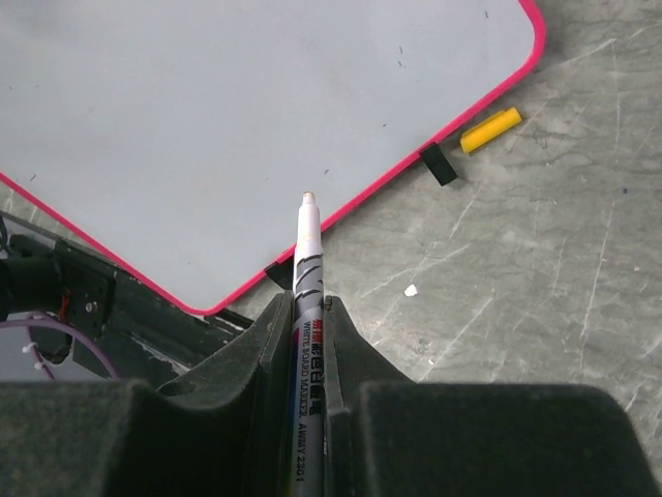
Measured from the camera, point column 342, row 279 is 36.9 cm away.
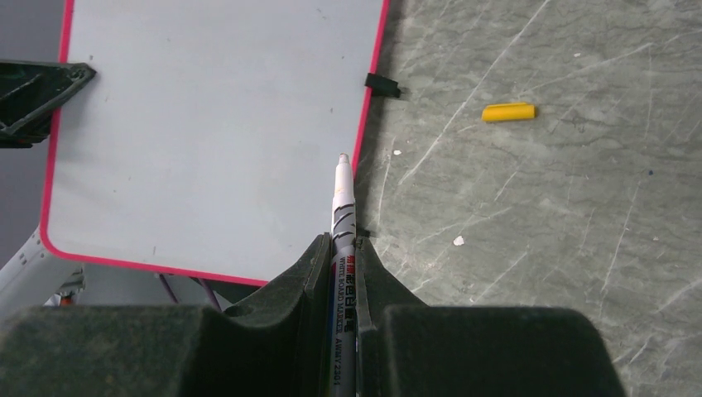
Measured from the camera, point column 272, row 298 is 8.2 cm away.
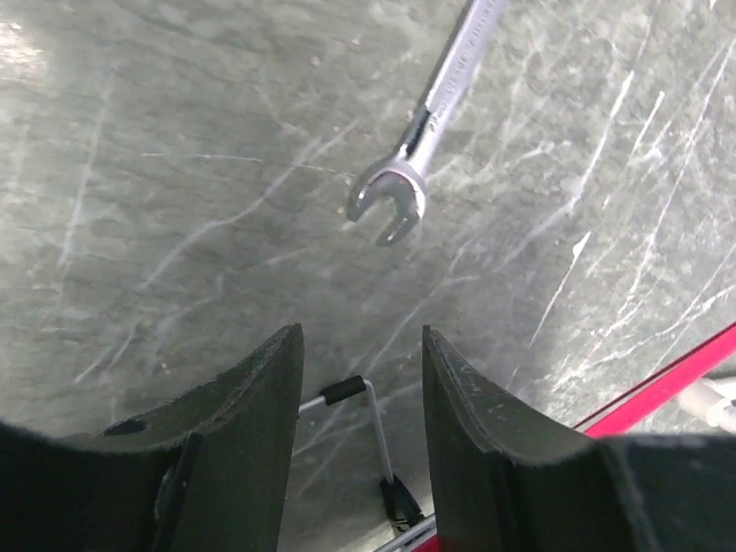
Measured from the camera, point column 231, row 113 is 22.5 cm away.
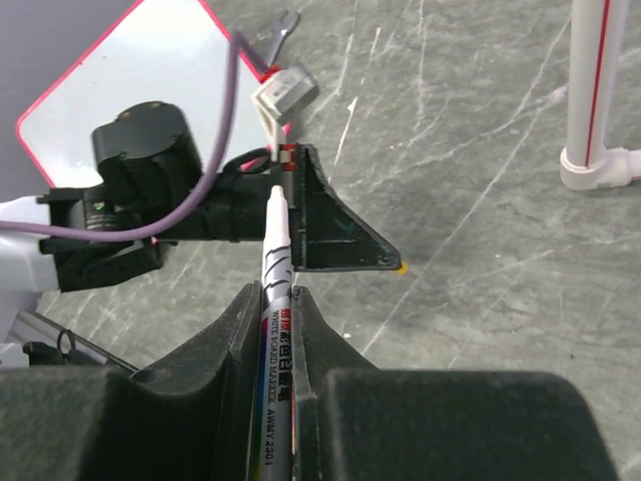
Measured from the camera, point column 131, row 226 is 32.2 cm away.
